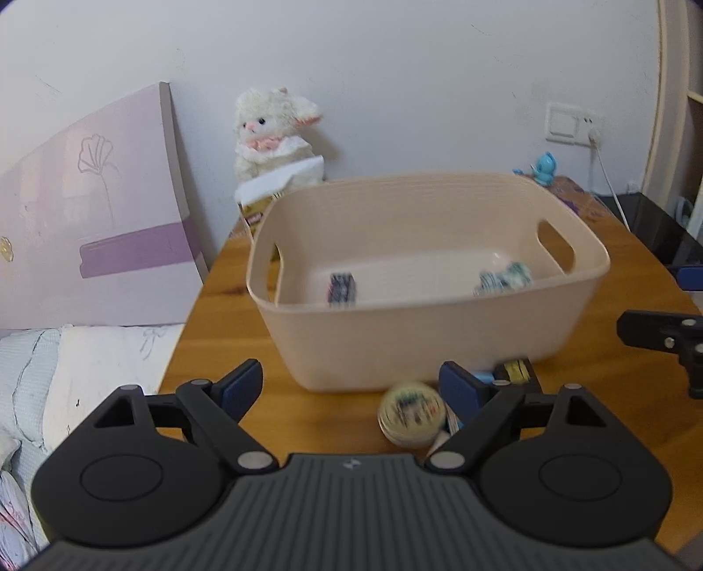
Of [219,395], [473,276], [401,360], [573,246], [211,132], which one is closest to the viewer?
[219,395]

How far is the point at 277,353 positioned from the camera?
1.070ft

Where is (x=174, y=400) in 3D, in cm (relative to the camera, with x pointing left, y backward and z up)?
(5.6, -8.8, -3.5)

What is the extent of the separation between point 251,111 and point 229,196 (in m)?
0.245

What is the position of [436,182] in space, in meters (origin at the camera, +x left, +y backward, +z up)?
(-0.095, -0.352, 0.120)

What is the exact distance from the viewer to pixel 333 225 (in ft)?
1.230

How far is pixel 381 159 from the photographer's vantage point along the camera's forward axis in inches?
24.84

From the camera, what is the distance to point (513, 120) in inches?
22.25

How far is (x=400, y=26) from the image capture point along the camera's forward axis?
0.454 m

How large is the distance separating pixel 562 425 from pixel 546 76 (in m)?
0.734

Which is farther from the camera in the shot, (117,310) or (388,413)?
(117,310)

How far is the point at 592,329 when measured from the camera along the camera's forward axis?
0.977 feet

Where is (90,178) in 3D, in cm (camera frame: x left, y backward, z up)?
(59.1, -53.0, 24.8)

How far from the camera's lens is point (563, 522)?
0.036 metres

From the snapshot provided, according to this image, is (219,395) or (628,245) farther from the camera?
(628,245)

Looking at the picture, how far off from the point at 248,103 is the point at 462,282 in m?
0.432

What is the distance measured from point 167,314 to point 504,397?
806 mm

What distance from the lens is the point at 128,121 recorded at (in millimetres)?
486

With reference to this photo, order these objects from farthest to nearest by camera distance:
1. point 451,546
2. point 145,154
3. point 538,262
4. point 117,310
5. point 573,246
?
point 117,310 → point 145,154 → point 538,262 → point 573,246 → point 451,546

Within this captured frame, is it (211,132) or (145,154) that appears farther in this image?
(211,132)

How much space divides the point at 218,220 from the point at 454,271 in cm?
55.2

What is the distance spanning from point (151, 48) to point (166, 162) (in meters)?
0.265

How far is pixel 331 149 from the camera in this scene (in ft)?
2.021
